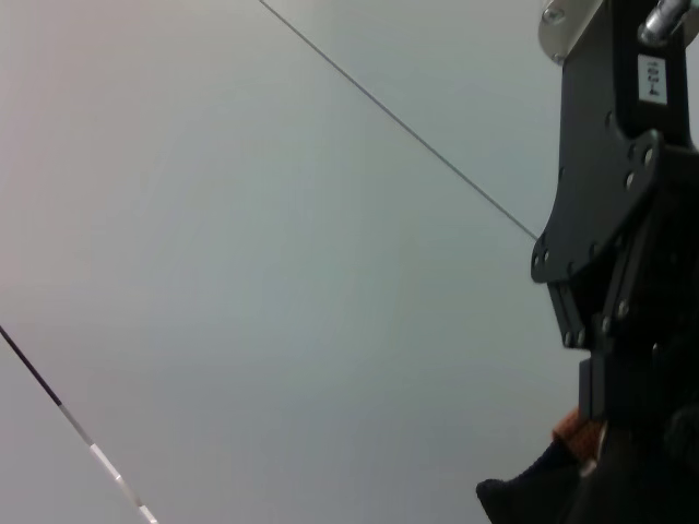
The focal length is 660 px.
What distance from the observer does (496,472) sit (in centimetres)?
46.5

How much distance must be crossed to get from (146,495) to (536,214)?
36.8 cm

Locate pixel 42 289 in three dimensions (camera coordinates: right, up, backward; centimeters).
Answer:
(-22.5, -1.9, -50.4)

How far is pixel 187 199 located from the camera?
1.778 feet

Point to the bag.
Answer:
(534, 496)

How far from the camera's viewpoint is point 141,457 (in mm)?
460

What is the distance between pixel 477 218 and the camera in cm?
55.1

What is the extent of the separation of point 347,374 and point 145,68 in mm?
327

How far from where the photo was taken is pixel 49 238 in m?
0.52

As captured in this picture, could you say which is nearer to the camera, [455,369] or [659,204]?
[659,204]

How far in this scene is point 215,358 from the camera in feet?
1.61

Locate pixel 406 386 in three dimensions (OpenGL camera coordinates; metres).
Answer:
(0.048, -0.090, -0.490)

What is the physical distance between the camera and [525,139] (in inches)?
23.09

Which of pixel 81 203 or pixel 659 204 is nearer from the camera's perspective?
pixel 659 204

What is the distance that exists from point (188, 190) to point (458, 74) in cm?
26.6

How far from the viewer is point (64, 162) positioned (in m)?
0.55

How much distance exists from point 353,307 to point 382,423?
0.296 ft
